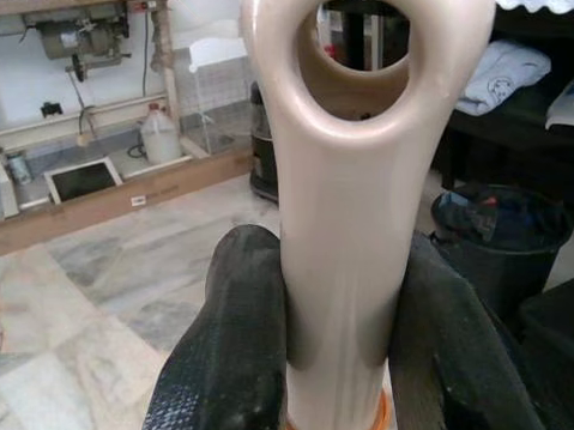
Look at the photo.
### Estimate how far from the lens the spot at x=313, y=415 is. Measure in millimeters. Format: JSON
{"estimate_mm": 100}

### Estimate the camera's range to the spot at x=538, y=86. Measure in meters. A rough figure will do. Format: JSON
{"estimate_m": 1.16}

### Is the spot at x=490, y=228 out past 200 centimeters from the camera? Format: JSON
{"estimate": false}

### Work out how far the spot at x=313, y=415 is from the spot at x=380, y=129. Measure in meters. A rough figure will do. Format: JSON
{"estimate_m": 0.07}

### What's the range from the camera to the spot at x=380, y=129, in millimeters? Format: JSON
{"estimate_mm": 60}

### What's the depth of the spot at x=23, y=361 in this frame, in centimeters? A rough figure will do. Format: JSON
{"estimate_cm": 122}

